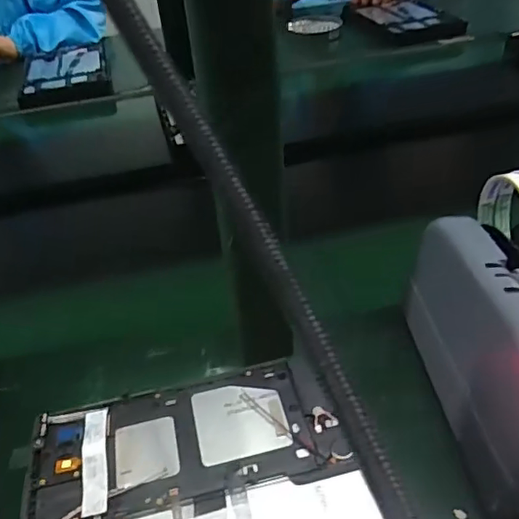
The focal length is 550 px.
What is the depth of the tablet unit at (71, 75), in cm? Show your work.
Edge pixels: (18, 92), (110, 74)
True span ~ 17.7 cm
Span in the image = sqrt((110 - 18)**2 + (92 - 74)**2) = 94 px
Depth = focal length * true span / span in the image = 550 * 17.7 / 94 = 103.6 cm
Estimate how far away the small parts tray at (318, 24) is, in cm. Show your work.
Edge pixels: (286, 26), (342, 24)
True span ~ 11.5 cm
Span in the image = sqrt((342 - 286)**2 + (26 - 24)**2) = 56 px
Depth = focal length * true span / span in the image = 550 * 11.5 / 56 = 112.9 cm
